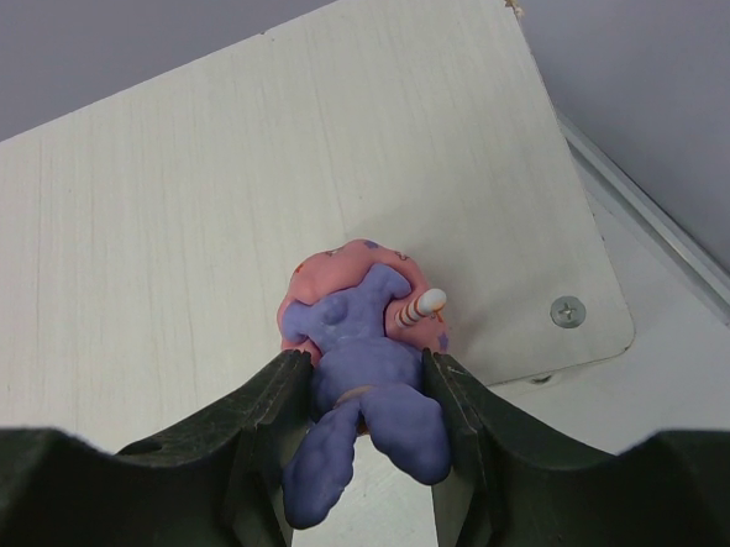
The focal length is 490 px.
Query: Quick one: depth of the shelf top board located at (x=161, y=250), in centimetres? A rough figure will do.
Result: 23 centimetres
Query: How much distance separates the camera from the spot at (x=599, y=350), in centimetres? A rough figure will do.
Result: 17 centimetres
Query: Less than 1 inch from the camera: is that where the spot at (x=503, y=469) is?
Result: no
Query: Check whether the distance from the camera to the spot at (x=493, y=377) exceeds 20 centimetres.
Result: no
